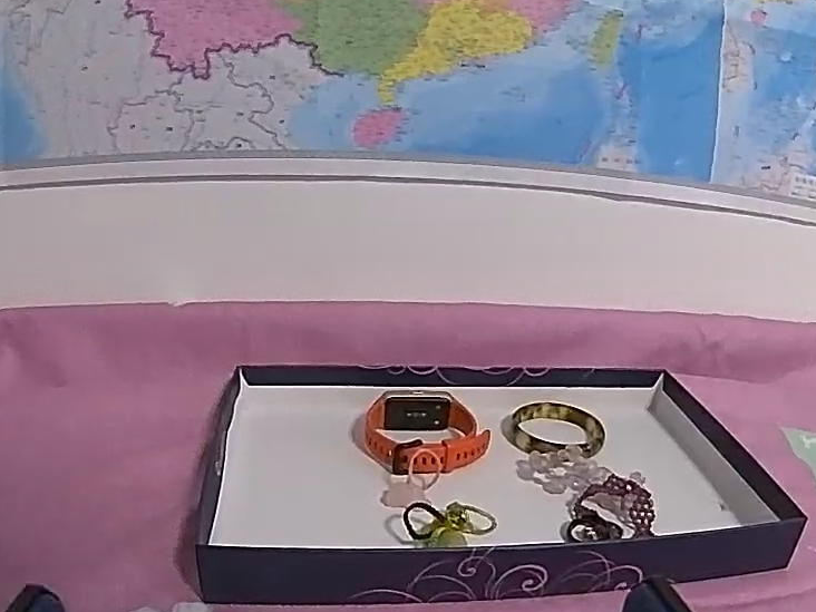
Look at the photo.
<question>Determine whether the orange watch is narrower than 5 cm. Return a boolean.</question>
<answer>False</answer>
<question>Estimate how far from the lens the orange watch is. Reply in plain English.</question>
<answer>The orange watch appears at a camera distance of 41.8 cm.</answer>
